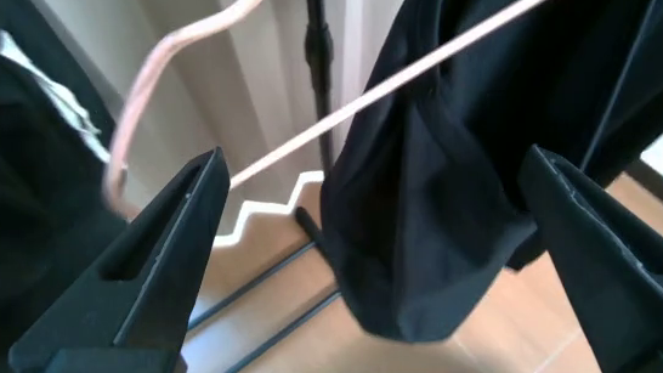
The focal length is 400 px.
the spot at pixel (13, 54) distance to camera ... 28.1 cm
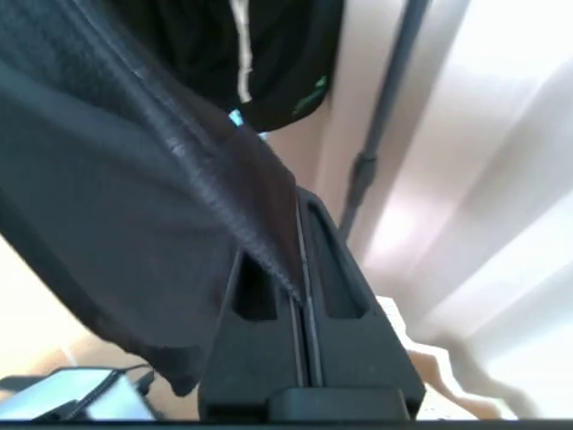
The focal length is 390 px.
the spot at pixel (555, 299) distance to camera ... 72.7 cm
